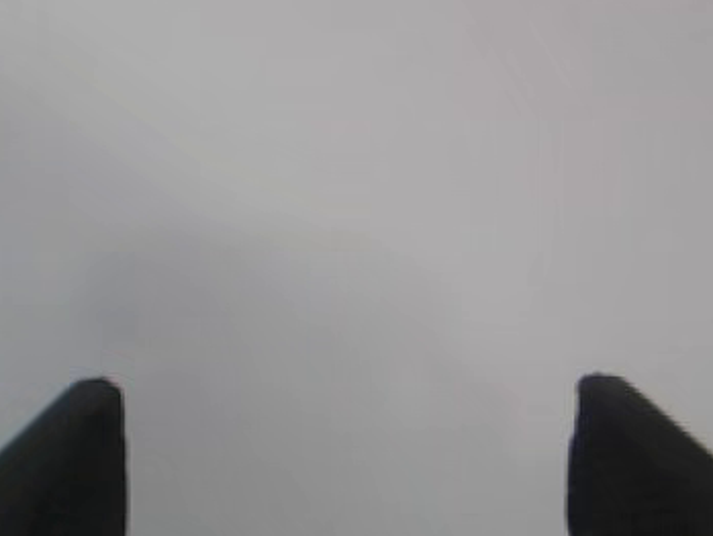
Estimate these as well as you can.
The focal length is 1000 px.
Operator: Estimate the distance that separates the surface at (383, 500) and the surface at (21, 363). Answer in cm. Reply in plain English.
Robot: Straight line: 10.3 cm.
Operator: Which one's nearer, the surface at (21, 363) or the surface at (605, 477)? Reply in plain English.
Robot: It looks like the surface at (605, 477) is nearer.
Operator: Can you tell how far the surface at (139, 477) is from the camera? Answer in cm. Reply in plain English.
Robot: Close to 25.8 cm.
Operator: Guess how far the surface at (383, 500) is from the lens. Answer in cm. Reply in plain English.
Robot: Its depth is about 28.1 cm.
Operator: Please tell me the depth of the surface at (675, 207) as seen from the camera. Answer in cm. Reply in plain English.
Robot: 29.2 cm.
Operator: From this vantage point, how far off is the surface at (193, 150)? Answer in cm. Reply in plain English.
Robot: I'd say 24.6 cm.
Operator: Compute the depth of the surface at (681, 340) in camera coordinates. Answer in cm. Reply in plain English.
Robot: Looks like 30.1 cm.
